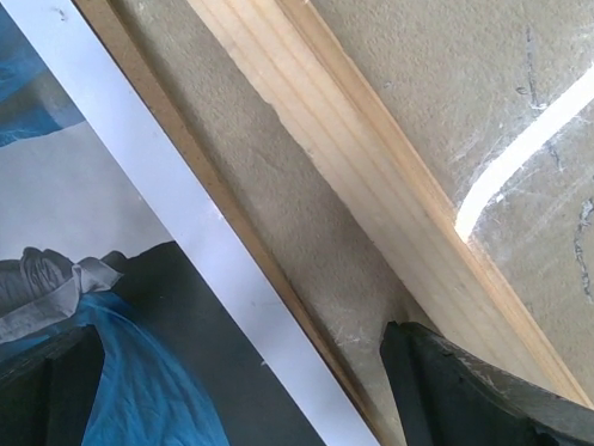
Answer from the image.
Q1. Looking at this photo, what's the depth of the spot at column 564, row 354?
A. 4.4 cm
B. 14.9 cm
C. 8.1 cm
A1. B.

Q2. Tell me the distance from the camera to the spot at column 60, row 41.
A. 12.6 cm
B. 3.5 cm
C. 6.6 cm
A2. A.

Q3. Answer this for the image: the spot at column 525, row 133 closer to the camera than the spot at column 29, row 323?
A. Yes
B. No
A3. A.

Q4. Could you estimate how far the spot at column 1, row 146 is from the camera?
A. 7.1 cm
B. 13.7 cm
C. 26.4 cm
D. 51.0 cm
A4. B.

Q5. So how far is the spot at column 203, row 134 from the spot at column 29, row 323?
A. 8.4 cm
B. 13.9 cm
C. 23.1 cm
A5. A.

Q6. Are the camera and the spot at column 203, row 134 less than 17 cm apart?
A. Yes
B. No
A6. A.

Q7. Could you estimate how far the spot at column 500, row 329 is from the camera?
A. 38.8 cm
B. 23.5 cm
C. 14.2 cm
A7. C.

